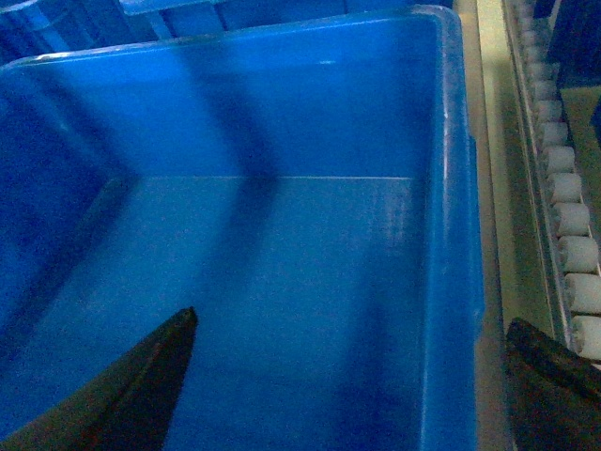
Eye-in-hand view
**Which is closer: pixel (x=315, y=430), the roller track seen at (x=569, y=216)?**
Closer: pixel (x=315, y=430)

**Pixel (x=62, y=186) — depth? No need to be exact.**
Depth: 43 cm.

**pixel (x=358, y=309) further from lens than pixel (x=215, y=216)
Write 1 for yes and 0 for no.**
0

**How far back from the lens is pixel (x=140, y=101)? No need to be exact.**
The depth is 36 cm.

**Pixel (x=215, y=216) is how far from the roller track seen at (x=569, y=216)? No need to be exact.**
It comes to 34 cm.

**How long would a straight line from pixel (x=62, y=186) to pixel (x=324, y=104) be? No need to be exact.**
The distance is about 32 cm.

